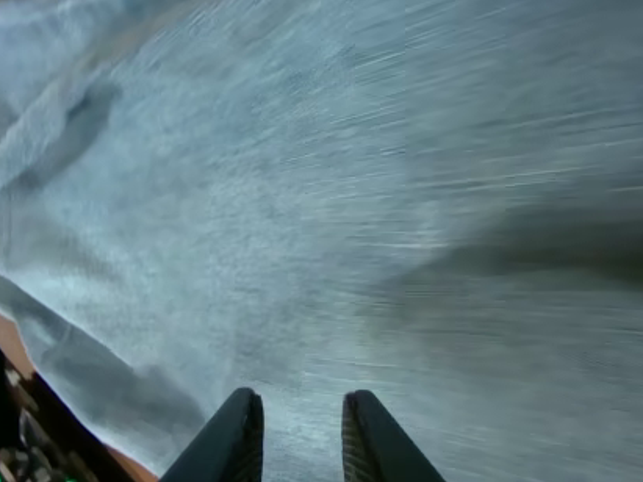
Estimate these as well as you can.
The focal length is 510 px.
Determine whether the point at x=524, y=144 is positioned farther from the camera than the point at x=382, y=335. No.
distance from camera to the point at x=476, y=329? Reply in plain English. The camera is 0.127 m from the point at x=476, y=329.
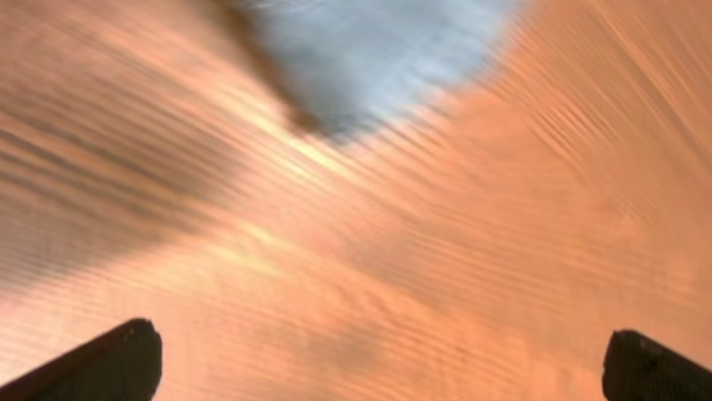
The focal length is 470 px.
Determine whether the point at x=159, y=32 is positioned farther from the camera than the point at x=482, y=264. No.
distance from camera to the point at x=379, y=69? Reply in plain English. The camera is 0.219 m from the point at x=379, y=69.
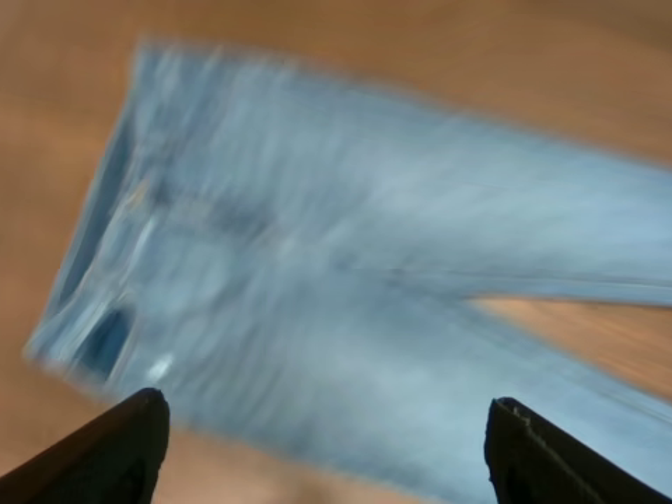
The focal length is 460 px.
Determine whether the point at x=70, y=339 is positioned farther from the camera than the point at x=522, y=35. No.
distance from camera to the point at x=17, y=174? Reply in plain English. The camera is 0.508 m from the point at x=17, y=174.
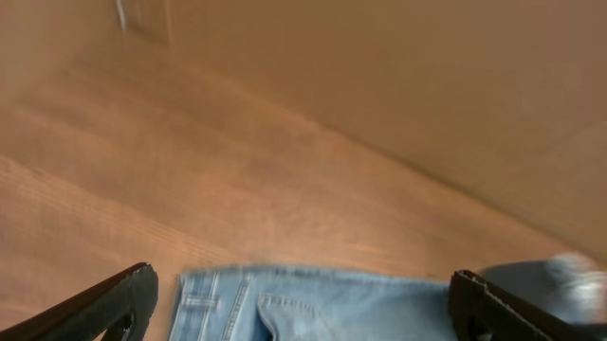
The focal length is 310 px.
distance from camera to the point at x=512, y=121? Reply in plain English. The camera is 0.592 m from the point at x=512, y=121.
